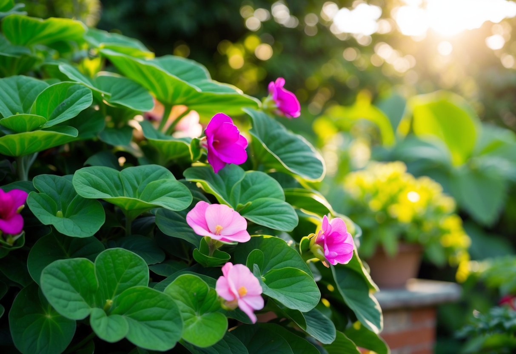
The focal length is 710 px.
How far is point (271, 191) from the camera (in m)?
1.533
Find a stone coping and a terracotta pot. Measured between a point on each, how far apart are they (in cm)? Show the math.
Stone coping: at (418, 294), depth ≈ 252.2 cm
Terracotta pot: at (395, 266), depth ≈ 265.1 cm
Gap across the image ≈ 10.1 cm
Depth gap = 265.1 − 252.2 = 12.9 cm
Total distance = √(gap across the image² + depth gap²) = √(10.1² + 12.9²) = 16.4 cm
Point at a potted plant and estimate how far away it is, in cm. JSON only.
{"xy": [403, 222], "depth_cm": 259.9}
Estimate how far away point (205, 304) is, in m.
1.377
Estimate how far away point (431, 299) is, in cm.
255.1
